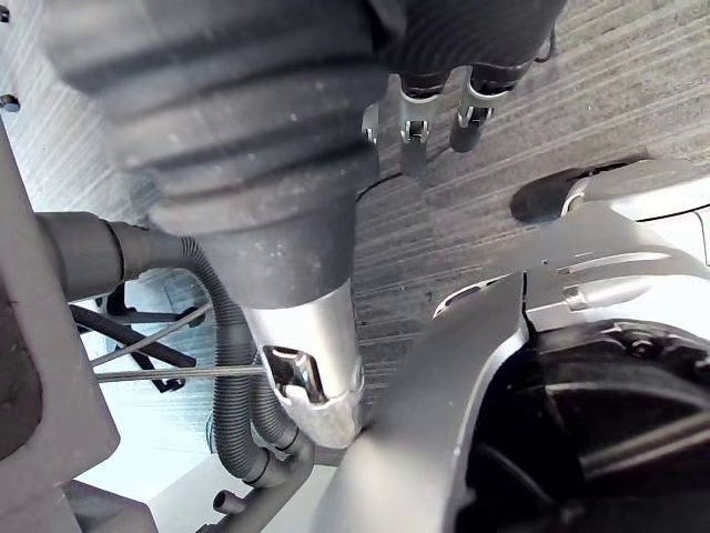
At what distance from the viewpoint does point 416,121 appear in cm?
15.8

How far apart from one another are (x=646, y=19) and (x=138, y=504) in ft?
2.67

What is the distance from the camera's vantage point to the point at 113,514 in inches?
9.99

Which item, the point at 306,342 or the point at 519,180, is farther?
the point at 519,180

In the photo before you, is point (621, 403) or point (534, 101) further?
point (534, 101)

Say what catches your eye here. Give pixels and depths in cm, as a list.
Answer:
- grey floor (621,100): 47.7 cm

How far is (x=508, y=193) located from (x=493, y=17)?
56.6 cm

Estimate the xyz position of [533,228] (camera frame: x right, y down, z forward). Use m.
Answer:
(0.306, -0.082, 0.552)

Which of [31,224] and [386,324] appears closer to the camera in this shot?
[31,224]

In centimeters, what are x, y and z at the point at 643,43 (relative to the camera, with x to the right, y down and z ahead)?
(41.1, -32.4, 45.6)

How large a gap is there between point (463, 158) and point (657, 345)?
1.869 feet

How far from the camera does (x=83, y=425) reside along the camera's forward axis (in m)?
0.25

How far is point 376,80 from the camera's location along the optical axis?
1.74 inches

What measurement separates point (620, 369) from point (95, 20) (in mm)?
110

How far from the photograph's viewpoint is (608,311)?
0.10 metres

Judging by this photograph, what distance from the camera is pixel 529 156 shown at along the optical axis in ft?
1.77

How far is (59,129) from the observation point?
1183 millimetres

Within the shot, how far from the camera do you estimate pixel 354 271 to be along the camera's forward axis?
0.73 metres
